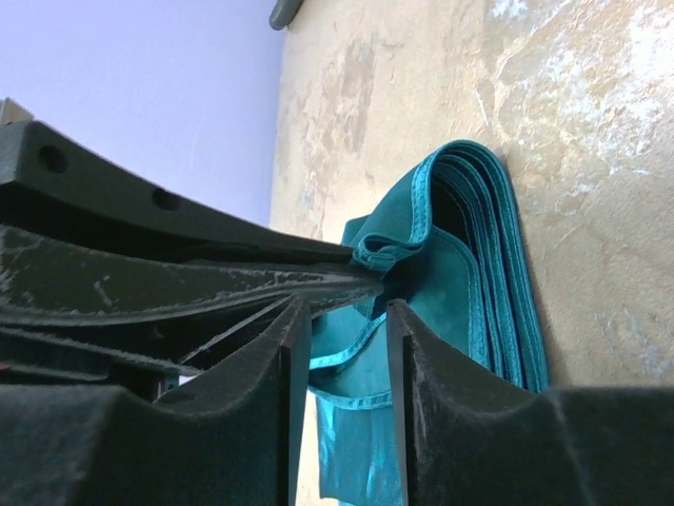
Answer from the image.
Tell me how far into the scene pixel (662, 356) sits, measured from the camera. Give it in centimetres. 10.6 cm.
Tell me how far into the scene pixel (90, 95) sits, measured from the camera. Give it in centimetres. 64.3 cm.
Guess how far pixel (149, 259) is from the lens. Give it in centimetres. 14.3 cm.
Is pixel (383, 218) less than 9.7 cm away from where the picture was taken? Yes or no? No.
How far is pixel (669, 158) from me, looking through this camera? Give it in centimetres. 10.7 cm.
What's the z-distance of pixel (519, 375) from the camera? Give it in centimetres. 14.7 cm.
